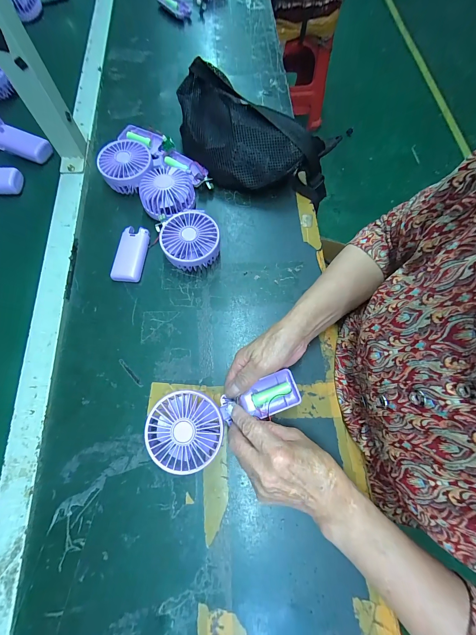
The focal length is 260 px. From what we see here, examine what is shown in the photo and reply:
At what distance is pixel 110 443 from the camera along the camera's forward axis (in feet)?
1.057

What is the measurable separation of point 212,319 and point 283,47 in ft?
5.187

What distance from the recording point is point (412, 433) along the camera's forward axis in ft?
0.731

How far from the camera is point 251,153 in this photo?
40.6 centimetres

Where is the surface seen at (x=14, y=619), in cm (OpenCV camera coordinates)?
(-23.1, 31.2, 26.5)

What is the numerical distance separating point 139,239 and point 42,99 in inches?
9.39

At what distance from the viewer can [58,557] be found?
0.934 feet

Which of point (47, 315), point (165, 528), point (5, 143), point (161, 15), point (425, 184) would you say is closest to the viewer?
point (165, 528)

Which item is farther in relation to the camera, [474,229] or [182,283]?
[182,283]

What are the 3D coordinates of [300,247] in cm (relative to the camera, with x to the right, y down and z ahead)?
(10.2, -11.4, 42.0)

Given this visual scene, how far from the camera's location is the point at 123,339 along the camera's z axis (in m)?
0.369

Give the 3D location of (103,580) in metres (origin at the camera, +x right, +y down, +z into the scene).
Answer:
(-0.145, 0.284, 0.278)

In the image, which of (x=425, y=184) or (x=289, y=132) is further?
(x=425, y=184)

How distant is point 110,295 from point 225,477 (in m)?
0.301

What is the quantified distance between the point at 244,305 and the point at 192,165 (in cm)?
27.6

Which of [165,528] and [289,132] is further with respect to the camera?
[289,132]

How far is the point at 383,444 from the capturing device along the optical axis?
254 mm

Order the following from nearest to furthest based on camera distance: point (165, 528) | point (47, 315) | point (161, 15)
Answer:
point (165, 528) < point (47, 315) < point (161, 15)

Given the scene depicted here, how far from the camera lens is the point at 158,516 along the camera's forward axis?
0.297 m

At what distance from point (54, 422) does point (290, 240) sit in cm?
42.4

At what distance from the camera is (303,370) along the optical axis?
13.97 inches

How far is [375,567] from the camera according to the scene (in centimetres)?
22.1

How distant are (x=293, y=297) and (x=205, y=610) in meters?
0.378
